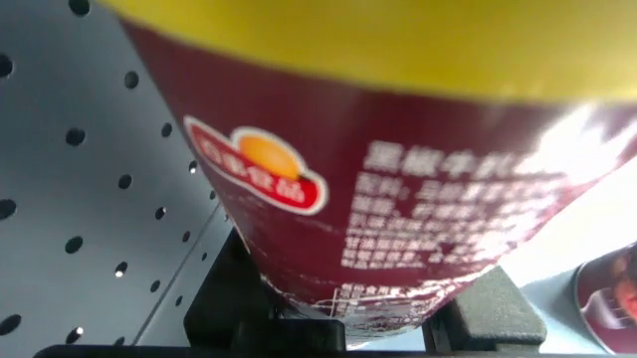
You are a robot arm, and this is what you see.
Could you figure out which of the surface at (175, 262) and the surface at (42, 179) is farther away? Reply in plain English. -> It's the surface at (175, 262).
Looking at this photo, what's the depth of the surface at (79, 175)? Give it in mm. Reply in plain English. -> Around 94 mm.
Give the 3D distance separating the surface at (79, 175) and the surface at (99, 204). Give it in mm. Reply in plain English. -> About 12 mm, straight-line.
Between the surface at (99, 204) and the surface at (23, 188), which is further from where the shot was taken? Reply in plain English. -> My answer is the surface at (99, 204).
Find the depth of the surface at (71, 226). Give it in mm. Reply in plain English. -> That's 96 mm.
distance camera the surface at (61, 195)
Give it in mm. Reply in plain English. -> About 90 mm.
